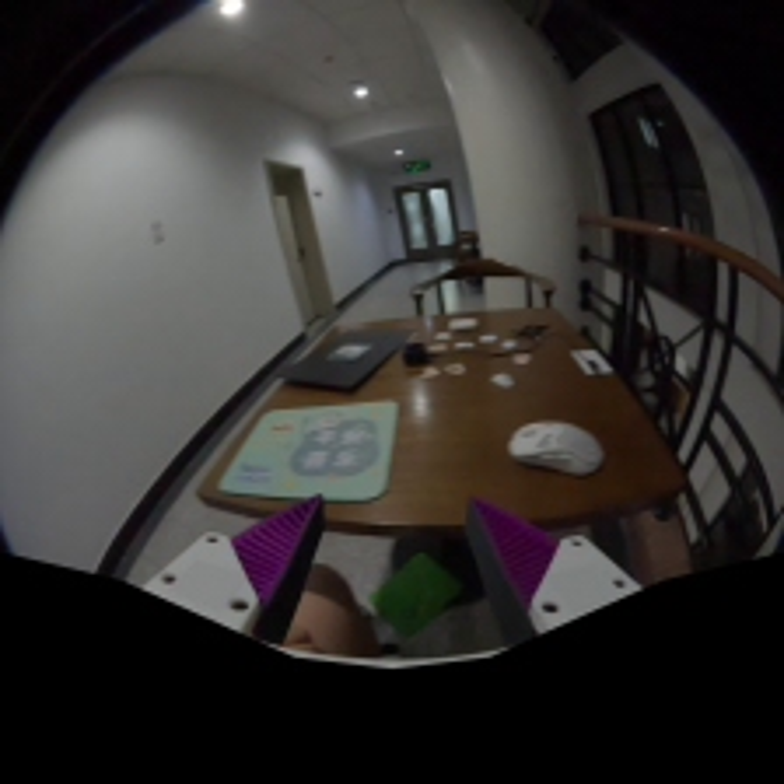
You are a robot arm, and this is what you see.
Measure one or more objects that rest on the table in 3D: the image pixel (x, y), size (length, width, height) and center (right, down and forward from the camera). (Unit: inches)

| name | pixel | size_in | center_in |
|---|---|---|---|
| white computer mouse | [568, 449] | [5.0, 2.0, 1.5] | [8.1, 2.9, 13.1] |

